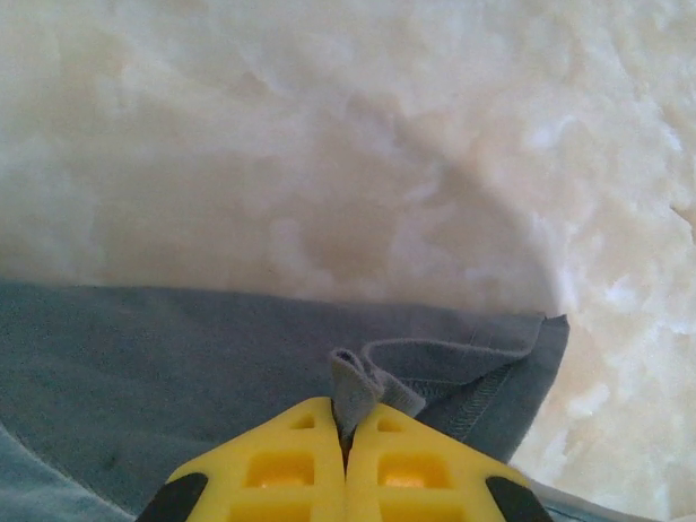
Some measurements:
Q1. Can you tell if the cloth at (x=354, y=386) is closer to the camera than the spot at (x=670, y=461)? Write 1 for yes and 0 for no.
A1. 1

Q2. Can you tell if the spot at (x=44, y=225) is closer to the camera than the spot at (x=453, y=267)? Write 1 for yes and 0 for no.
A2. 1

Q3. Can you tell if the spot at (x=399, y=420) is closer to the camera than the spot at (x=245, y=52)? Write 1 for yes and 0 for no.
A3. 1

Q4. Range to the spot at (x=87, y=209)? Round it.
A4. roughly 16 cm

Q5. How far away from the viewer does the spot at (x=138, y=145) sit? Round it.
A5. roughly 16 cm

